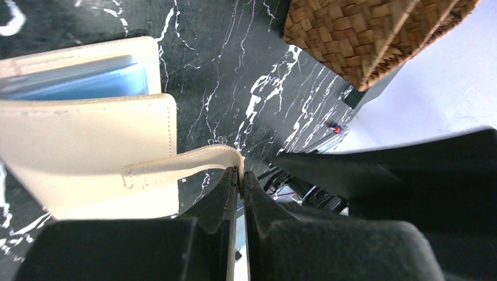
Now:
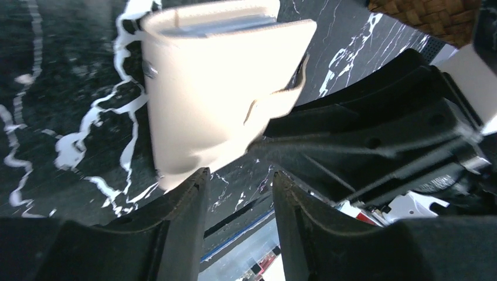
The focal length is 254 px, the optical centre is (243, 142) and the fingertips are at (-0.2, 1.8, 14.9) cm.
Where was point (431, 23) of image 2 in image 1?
[332, 62]
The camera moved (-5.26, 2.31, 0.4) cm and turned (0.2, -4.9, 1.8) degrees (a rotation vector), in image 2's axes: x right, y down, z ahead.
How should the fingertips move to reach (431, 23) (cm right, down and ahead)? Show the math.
In image 1: (332, 62)
Lens distortion: small
With the camera's turn undone = (332, 62) rotated by (-0.2, 4.9, -1.8) degrees = (354, 57)
Parallax in x = 354 - 431 = -77 px
Pixels from centre = 354 - 243 = 111 px
Depth = (focal length * move right - pixels from centre * move ahead) / parallax = (254 * (-5.26) - 111 * 0.4) / (-77) = (-1336.04 - 44.4) / (-77) = -1380.44 / (-77) = 17.9 cm
Right of the camera: about 13.4 cm
Down from the camera: about -8.5 cm
Offset = (right, down, depth) - fingertips = (13.4, -8.5, 17.9) - (-0.2, 1.8, 14.9) = (13.6, -10.3, 3.0) cm
Between the fingers? no
